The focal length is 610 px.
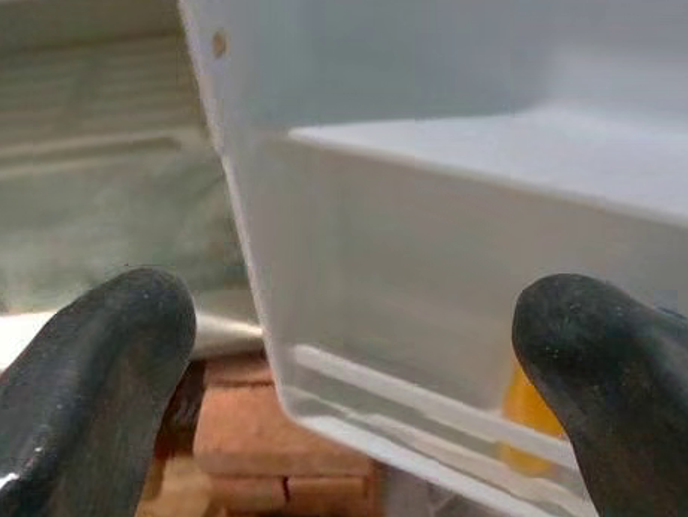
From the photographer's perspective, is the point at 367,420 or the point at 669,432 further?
the point at 367,420

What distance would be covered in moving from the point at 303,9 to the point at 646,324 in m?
0.34

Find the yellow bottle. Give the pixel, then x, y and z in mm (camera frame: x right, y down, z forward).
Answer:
[533,425], at (160, 141, 509)

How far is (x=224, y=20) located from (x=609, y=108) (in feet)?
0.74

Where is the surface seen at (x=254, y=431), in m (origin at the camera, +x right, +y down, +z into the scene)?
(-0.111, 0.215, 0.741)

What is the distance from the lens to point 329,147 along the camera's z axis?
14.52 inches

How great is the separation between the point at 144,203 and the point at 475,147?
0.48 m

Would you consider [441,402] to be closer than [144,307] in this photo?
No

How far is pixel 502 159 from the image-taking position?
1.089 ft

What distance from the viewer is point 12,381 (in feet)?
0.21

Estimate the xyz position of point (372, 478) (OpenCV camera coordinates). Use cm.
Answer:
(3.6, 28.3, 76.5)

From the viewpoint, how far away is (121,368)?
0.07 meters

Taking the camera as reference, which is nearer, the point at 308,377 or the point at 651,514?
the point at 651,514

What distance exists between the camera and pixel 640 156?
321 millimetres

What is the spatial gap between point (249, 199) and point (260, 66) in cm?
9.0

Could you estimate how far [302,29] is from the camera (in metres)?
0.38

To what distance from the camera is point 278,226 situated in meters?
0.46

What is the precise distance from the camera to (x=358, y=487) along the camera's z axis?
2.541 feet
